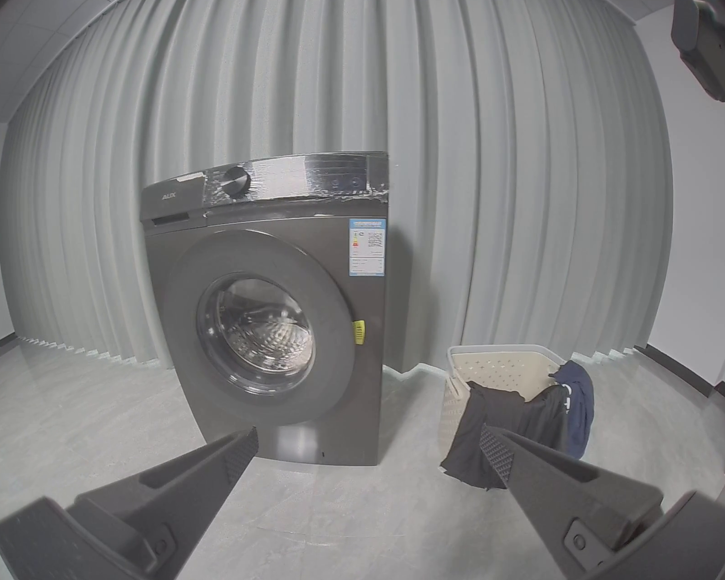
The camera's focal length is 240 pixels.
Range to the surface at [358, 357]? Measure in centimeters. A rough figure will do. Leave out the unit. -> 51
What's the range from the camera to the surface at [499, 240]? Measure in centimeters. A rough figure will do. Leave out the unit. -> 96
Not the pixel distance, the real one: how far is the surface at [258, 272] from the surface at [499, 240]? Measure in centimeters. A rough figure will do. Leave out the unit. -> 98
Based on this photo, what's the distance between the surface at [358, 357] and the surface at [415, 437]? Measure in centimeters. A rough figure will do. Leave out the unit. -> 48
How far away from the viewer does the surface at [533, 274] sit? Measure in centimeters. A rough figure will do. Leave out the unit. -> 98
